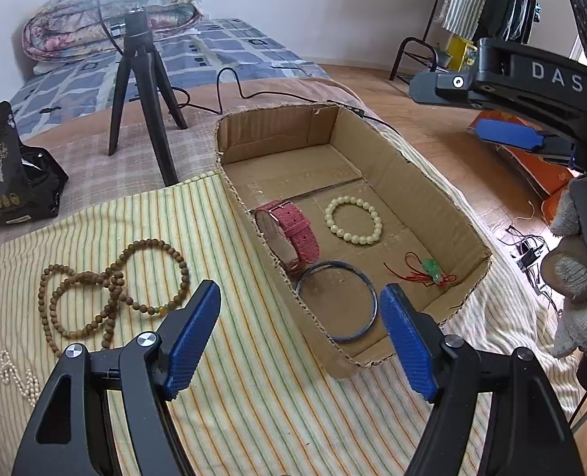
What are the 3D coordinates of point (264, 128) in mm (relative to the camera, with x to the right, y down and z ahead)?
(-33, -125, 289)

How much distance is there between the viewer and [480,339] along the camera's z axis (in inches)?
8.40

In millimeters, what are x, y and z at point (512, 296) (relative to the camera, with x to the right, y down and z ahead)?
(266, 79, 246)

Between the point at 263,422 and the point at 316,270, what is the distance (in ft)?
0.432

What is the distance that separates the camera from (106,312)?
173 mm

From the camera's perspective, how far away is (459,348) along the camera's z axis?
6.7 centimetres

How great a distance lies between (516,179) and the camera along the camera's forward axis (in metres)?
1.099

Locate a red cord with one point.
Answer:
(430, 268)

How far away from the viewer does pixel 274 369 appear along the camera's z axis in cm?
18.2

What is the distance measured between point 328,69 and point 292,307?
5.760 feet

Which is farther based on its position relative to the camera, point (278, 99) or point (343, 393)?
point (278, 99)

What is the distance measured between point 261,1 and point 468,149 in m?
1.426

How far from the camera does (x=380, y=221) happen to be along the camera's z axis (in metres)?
0.270

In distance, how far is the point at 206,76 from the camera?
19.54 inches

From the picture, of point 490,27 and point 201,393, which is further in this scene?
point 490,27

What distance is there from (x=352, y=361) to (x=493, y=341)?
7.75 inches

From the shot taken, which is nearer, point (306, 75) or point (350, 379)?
point (350, 379)

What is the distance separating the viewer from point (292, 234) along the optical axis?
0.613 ft
